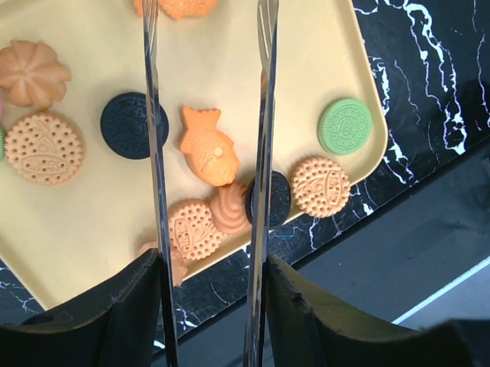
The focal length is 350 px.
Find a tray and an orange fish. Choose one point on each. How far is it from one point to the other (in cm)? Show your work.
Tray: pixel (64, 237), depth ≈ 25.9 cm
Orange fish: pixel (207, 147), depth ≈ 24.8 cm
Offset in the image plane ≈ 12.7 cm
Depth offset = 25.9 - 24.8 = 1.1 cm
Straight-line distance = √(offset in the image plane² + depth offset²) = √(12.7² + 1.1²) = 12.7 cm
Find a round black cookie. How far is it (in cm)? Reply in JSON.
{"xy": [124, 114], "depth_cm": 23.2}
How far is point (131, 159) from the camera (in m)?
0.242
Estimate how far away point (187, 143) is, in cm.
24.6
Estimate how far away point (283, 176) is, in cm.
27.0
